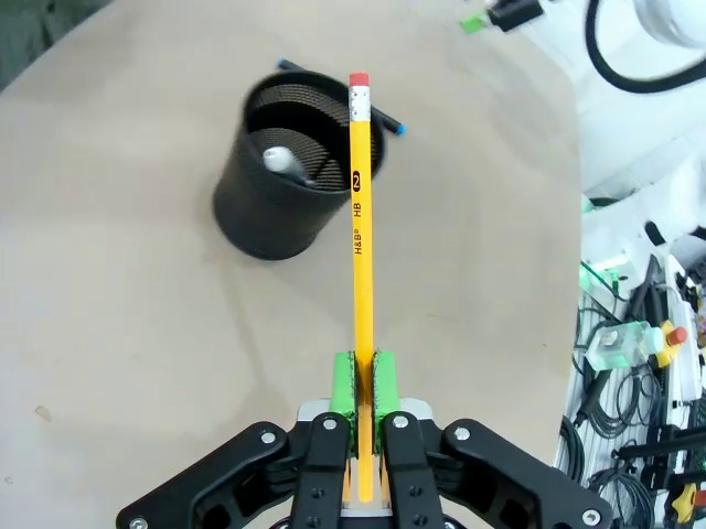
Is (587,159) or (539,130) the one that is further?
(587,159)

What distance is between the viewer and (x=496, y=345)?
0.33 m

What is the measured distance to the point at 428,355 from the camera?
0.30 m

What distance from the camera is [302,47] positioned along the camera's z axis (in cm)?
35.2

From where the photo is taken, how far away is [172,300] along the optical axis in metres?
0.23

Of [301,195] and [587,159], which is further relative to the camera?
[587,159]

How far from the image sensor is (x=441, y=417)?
0.941ft

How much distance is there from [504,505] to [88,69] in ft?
1.23

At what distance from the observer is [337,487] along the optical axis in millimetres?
82

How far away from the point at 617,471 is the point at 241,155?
755 mm

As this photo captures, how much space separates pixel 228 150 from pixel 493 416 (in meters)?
0.30

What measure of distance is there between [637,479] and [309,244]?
74.6 centimetres

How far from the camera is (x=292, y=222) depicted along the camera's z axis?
0.22 metres

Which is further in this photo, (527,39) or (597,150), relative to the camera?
(597,150)

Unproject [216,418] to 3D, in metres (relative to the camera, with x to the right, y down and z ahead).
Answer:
(-0.081, 0.091, 0.221)

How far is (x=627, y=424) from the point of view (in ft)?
1.97

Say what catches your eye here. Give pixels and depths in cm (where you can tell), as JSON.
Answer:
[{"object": "silver-grey pen", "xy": [288, 165], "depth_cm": 19.3}, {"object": "red eraser", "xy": [360, 79]}]

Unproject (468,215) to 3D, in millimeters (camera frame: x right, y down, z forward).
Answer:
(111, -50, 369)
